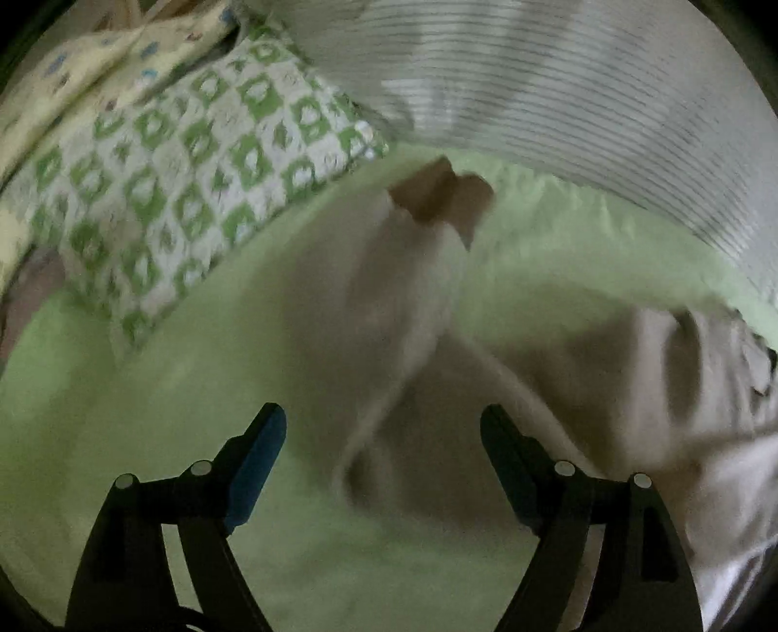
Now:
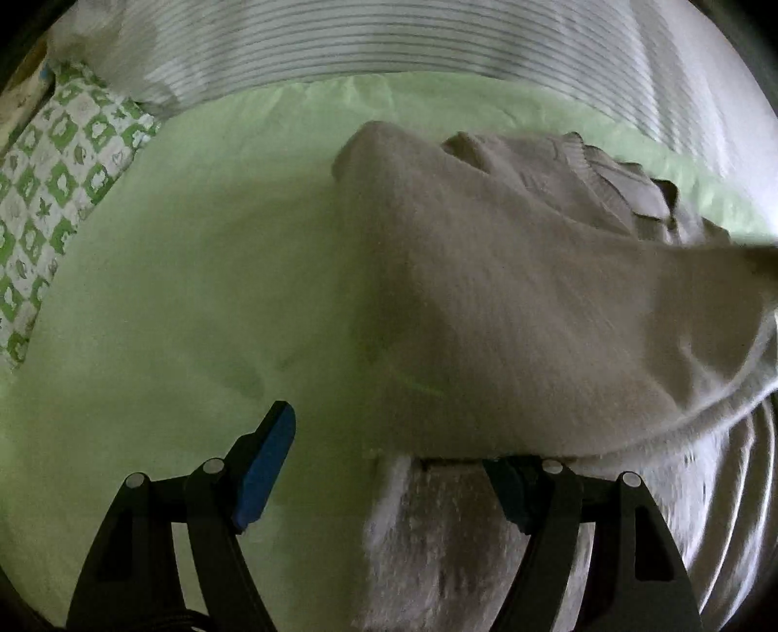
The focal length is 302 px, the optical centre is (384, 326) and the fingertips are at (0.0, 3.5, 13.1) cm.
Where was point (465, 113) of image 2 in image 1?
[677, 269]
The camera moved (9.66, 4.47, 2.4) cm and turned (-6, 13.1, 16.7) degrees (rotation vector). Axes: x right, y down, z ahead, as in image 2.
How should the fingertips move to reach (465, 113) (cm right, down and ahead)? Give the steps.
Same point in image 1: (677, 269)
Lens distortion: too large to triangulate
Depth ≈ 22.3 cm
Right of the camera ≈ 7.5 cm
Down from the camera ≈ -20.1 cm
From the fingertips = (right, down, depth) − fingertips = (7.5, -20.1, 22.3) − (0.0, 3.5, 13.1) = (7.5, -23.6, 9.2) cm
Between the fingers? no
